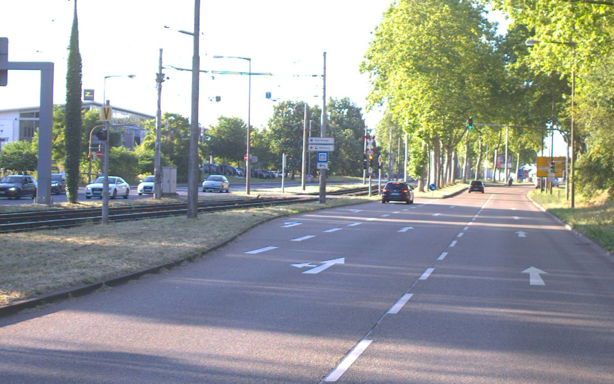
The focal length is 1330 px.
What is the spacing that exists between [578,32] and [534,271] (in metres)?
47.5

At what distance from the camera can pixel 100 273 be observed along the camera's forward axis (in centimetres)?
1832

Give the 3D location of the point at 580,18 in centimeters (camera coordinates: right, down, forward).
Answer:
(1316, -826, 6407)

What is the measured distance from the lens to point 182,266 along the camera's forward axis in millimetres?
22378

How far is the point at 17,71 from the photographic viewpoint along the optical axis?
54776mm

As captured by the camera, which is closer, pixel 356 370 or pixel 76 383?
pixel 76 383

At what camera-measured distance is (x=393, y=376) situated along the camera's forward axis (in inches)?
423

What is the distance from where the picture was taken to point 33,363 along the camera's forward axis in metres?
10.6

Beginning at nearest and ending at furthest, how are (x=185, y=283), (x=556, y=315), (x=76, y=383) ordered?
(x=76, y=383)
(x=556, y=315)
(x=185, y=283)

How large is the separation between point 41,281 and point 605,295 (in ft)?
27.8

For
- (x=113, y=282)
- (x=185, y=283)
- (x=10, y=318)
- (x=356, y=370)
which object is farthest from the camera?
(x=185, y=283)

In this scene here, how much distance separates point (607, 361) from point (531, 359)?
2.32 feet

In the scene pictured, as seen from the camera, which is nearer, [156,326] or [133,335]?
[133,335]

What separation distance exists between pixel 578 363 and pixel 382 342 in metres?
2.00

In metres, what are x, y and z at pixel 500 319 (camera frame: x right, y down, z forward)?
(2.30, 1.50, 15.83)

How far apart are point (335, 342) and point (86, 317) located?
2.95 m

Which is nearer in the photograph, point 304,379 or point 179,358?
point 304,379

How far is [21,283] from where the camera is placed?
1624 centimetres

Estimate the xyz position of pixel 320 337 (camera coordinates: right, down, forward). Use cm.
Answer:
(14, 144, 1329)

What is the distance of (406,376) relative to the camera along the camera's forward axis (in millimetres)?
10796

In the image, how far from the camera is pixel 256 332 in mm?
13587

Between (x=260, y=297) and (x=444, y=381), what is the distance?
23.4 ft

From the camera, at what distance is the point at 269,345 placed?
12452 millimetres
